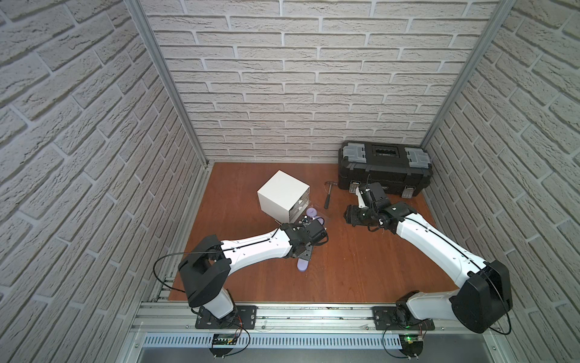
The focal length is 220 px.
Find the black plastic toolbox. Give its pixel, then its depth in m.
(365, 166), 0.980 m
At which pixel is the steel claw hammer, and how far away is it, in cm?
(330, 183), 112.0 cm
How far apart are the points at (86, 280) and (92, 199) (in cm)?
21.1
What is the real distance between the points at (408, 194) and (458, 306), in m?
0.65
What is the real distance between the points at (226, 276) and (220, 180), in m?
0.79
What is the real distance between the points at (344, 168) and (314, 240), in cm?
43.9
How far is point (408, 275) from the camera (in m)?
0.85
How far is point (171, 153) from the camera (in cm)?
94.6
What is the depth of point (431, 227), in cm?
52.1
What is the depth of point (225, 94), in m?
0.96
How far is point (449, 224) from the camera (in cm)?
97.7
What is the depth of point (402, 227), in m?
0.55
